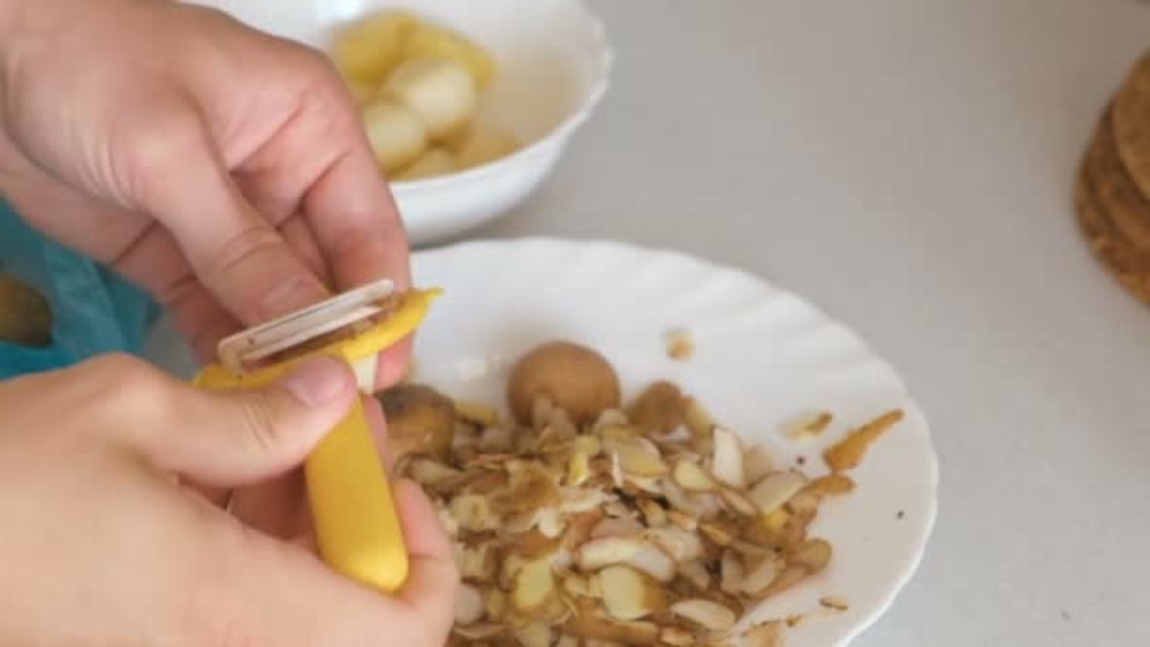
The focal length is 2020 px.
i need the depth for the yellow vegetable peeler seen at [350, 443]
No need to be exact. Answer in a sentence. From the lens, the yellow vegetable peeler seen at [350, 443] is about 23 inches away.
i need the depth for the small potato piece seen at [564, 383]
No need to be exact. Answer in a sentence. From the lens, the small potato piece seen at [564, 383] is about 30 inches away.
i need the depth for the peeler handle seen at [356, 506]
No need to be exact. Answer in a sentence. From the lens, the peeler handle seen at [356, 506] is about 22 inches away.
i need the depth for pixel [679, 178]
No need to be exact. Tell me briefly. From the lens, pixel [679, 178] is about 36 inches away.
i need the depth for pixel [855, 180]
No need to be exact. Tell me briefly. From the lens, pixel [855, 180] is about 36 inches away.
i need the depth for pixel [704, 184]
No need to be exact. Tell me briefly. From the lens, pixel [704, 184] is about 36 inches away.
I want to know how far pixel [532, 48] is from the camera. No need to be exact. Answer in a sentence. From where the picture was taken, pixel [532, 48] is about 37 inches away.
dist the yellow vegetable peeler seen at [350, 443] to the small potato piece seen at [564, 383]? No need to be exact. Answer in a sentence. The distance from the yellow vegetable peeler seen at [350, 443] to the small potato piece seen at [564, 383] is 7 inches.
